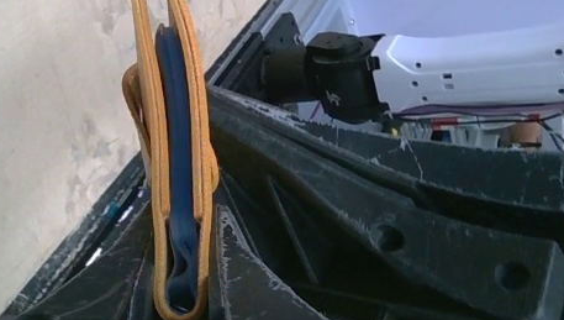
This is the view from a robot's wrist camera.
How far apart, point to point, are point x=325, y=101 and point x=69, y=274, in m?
Approx. 0.296 m.

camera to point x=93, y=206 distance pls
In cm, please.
Approx. 40.8 cm.

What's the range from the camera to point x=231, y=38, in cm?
Approx. 57.3 cm.

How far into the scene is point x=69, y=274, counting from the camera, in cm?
Approx. 39.0 cm.

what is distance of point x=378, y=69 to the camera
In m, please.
Approx. 0.512 m.

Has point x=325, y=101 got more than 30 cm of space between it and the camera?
Yes.

